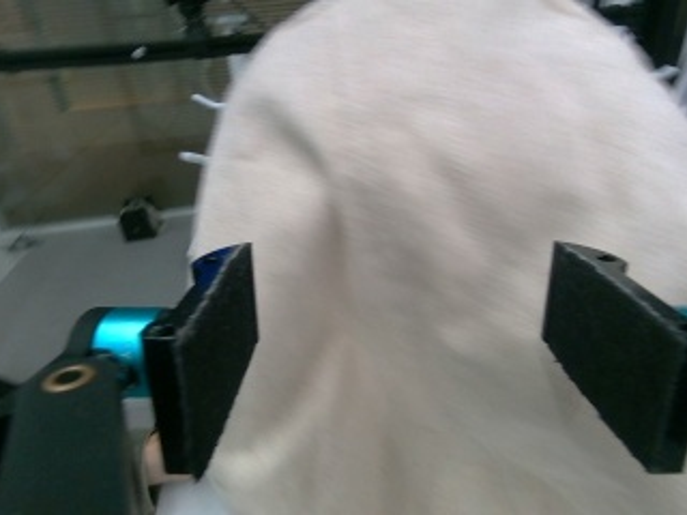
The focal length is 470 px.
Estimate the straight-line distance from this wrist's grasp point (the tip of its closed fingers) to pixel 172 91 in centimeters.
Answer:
242.1

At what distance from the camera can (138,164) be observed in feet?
7.826

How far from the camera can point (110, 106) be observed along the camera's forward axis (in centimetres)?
224.3

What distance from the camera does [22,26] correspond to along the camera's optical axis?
76.45 inches

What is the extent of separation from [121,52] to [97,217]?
1.830 meters

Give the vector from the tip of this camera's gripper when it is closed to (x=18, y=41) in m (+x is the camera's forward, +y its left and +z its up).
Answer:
(1.861, 1.379, 0.915)

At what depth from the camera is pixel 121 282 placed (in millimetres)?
2012

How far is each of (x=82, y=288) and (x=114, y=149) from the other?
0.758 metres

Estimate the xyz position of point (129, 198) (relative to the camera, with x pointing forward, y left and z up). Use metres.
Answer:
(2.443, 1.110, 0.307)

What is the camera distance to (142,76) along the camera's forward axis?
2.196 metres

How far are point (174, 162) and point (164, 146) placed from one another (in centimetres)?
8.8

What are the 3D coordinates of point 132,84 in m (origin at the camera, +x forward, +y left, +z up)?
(2.210, 0.997, 0.817)

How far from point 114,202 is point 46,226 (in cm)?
39.6

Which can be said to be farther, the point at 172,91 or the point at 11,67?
the point at 172,91

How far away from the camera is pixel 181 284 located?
195.3 cm

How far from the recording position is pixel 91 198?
244.1 centimetres

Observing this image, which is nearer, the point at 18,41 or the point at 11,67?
the point at 11,67

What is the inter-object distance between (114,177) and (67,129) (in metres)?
0.296

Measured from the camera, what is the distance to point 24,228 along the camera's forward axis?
2.480 meters

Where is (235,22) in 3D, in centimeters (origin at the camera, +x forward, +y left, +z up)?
(94.2, 21.8, 47.6)

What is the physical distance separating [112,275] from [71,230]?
63.8 cm

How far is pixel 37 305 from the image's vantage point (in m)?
1.899
